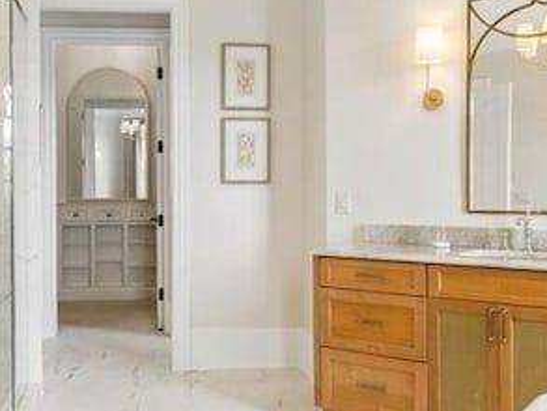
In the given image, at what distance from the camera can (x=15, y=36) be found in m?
3.32

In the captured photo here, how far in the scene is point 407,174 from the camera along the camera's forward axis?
3.52 meters

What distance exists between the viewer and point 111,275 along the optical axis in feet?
21.8

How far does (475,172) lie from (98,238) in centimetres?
433

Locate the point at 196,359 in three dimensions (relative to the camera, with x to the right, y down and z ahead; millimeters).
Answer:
(-510, 1009, 4132)

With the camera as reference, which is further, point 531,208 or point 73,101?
point 73,101

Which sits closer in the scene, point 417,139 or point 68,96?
point 417,139

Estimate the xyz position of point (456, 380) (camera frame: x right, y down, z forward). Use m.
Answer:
(0.78, 0.76, 2.87)

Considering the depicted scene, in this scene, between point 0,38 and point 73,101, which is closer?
point 0,38

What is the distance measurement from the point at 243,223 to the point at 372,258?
1.30 meters

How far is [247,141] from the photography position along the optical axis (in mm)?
4155

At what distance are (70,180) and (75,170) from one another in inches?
4.5

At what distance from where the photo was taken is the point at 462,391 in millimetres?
2861

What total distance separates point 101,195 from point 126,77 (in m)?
1.26

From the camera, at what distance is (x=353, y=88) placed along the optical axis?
365 centimetres

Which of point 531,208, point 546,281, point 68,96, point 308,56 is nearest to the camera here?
point 546,281

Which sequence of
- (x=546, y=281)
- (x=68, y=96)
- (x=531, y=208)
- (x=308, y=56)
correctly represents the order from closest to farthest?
1. (x=546, y=281)
2. (x=531, y=208)
3. (x=308, y=56)
4. (x=68, y=96)

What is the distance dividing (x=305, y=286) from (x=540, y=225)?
4.94ft

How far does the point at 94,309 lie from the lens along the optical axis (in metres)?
6.08

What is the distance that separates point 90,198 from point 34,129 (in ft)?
10.4

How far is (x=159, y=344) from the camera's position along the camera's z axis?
15.7 ft

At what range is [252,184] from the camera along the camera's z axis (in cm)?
417

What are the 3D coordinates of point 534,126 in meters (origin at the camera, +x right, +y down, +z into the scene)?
(1.22, -0.38, 3.21)
